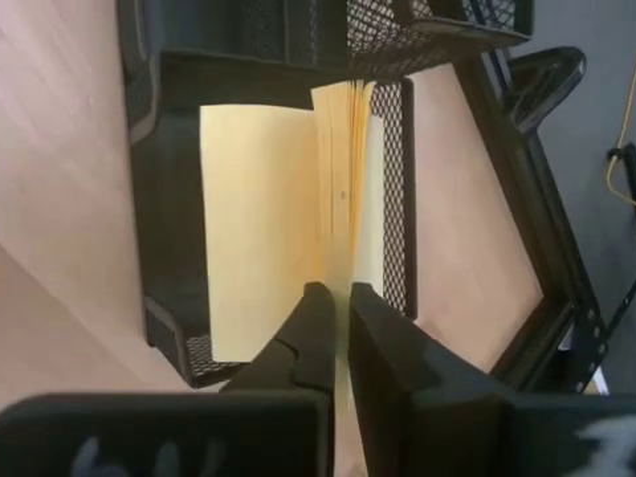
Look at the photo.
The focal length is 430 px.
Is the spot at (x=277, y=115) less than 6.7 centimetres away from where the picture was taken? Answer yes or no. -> No
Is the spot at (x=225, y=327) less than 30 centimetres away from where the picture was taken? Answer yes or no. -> Yes
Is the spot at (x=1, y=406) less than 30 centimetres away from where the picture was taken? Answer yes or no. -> Yes
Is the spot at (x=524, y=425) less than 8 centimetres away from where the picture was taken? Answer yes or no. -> Yes
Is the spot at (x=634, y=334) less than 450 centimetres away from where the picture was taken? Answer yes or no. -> Yes
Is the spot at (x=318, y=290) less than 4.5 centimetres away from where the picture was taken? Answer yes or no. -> No
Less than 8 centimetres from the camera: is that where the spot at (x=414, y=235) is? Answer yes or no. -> No
